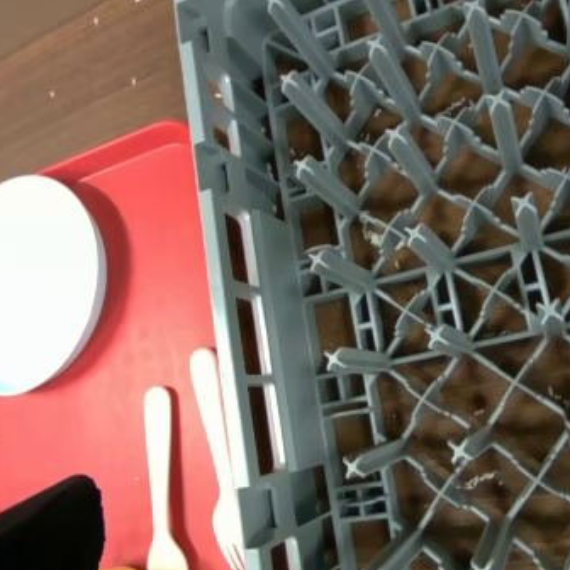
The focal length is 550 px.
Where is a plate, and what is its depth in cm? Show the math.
Pixel: (19, 279)
Edge pixels: (22, 177), (22, 392)
Apparent span = 392 − 177 = 215 px
Physical span ≈ 18.1 cm
Distance from the camera = focal length × physical span / apparent span = 550 × 18.1 / 215 = 46.3 cm
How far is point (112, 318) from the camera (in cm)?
43.6
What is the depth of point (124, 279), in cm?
43.7
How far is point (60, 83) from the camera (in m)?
0.496
